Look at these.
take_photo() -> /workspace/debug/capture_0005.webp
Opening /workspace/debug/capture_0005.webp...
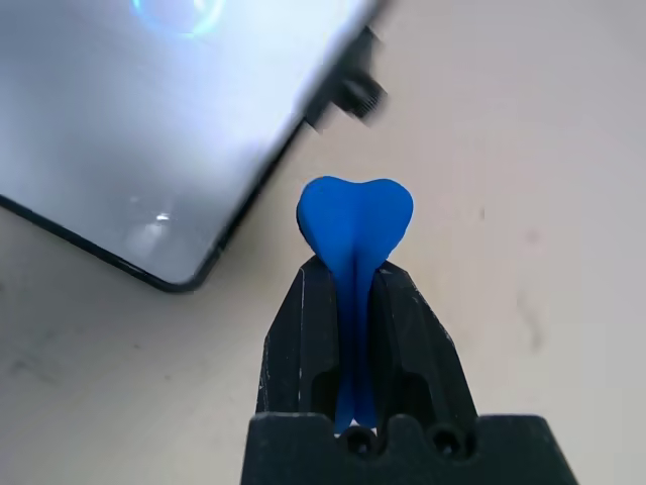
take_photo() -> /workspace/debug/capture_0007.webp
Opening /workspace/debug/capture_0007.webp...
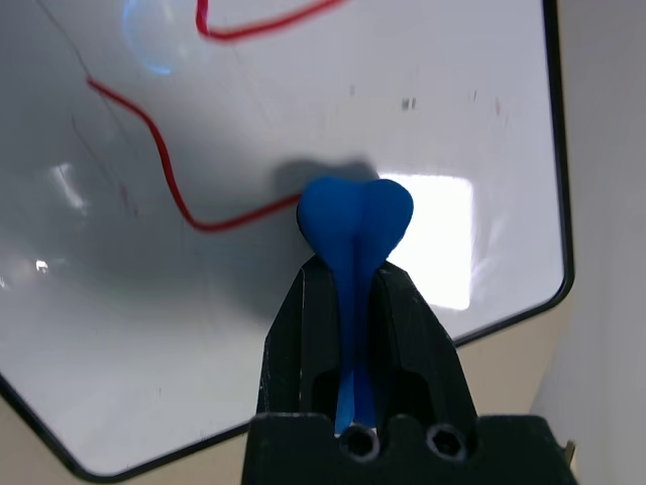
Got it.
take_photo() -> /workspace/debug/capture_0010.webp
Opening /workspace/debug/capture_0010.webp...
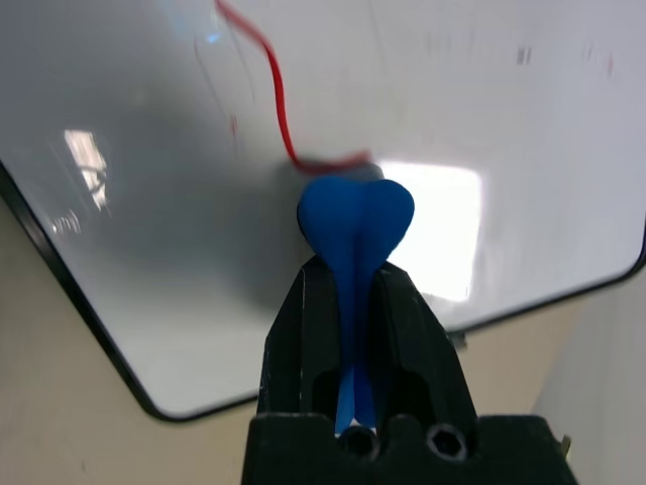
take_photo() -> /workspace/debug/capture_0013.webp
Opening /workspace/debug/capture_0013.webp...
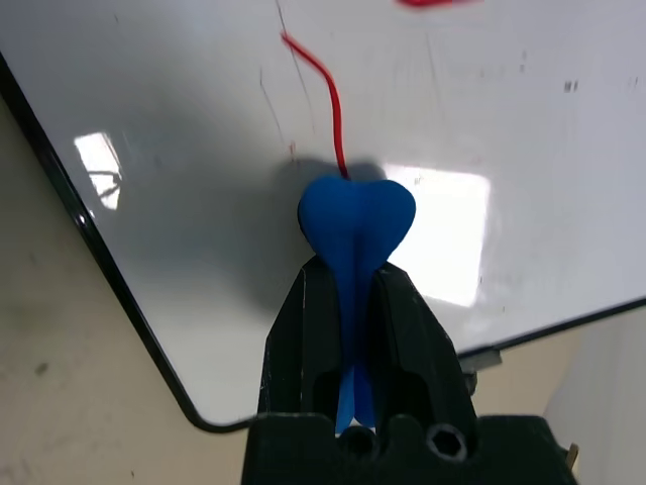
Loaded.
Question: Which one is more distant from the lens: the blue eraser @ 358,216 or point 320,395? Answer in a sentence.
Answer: Between the blue eraser @ 358,216 and point 320,395, the object deeper in the scene is the blue eraser @ 358,216.

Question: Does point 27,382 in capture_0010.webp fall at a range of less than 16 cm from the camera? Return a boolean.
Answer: True

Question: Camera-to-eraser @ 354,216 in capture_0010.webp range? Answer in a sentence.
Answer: The camera's distance to the eraser @ 354,216 in capture_0010.webp comes out to 11.2 cm.

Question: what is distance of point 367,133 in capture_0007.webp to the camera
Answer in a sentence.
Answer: Point 367,133 in capture_0007.webp appears at a camera distance of 12.4 cm.

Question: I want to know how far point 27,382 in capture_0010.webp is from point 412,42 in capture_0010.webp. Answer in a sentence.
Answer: Point 27,382 in capture_0010.webp and point 412,42 in capture_0010.webp sit about 14.5 cm from each other.

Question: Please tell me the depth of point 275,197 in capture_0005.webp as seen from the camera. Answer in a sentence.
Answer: From where the picture was taken, point 275,197 in capture_0005.webp is about 18.6 cm away.

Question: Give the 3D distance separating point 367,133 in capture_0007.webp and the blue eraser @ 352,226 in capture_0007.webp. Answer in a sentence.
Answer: Measured in 3D, the distance from point 367,133 in capture_0007.webp to the blue eraser @ 352,226 in capture_0007.webp is 3.2 cm.

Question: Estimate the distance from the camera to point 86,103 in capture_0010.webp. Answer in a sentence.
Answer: Point 86,103 in capture_0010.webp appears at a camera distance of 10.4 cm.

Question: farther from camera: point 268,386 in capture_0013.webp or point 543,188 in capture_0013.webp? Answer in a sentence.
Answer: When point 268,386 in capture_0013.webp and point 543,188 in capture_0013.webp are compared by camera distance, the farther is point 543,188 in capture_0013.webp.

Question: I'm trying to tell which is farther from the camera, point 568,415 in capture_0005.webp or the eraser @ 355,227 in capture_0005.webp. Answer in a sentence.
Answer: Between the eraser @ 355,227 in capture_0005.webp and point 568,415 in capture_0005.webp, the one that lies farther from the camera is point 568,415 in capture_0005.webp.

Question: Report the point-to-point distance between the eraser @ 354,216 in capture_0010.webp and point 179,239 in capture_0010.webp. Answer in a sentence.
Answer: The Euclidean distance from the eraser @ 354,216 in capture_0010.webp to point 179,239 in capture_0010.webp measures 5.4 cm.

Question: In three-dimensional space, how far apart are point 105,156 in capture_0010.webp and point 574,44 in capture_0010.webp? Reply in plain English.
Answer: Straight-line distance, point 105,156 in capture_0010.webp to point 574,44 in capture_0010.webp: 14.2 cm.

